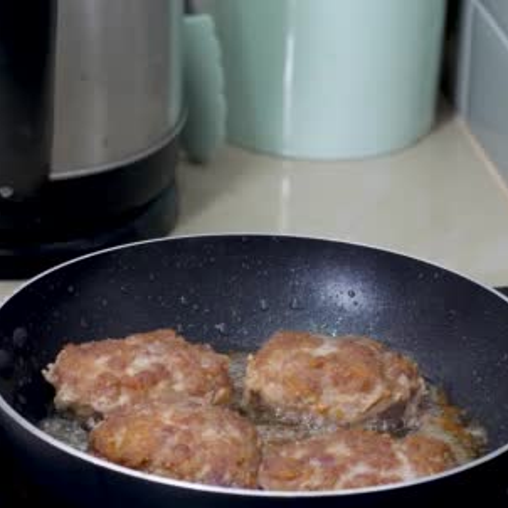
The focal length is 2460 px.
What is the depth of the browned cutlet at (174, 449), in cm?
102.1
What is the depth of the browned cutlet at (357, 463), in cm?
100.9
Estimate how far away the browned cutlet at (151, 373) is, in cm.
109.2
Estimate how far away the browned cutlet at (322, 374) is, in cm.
108.8
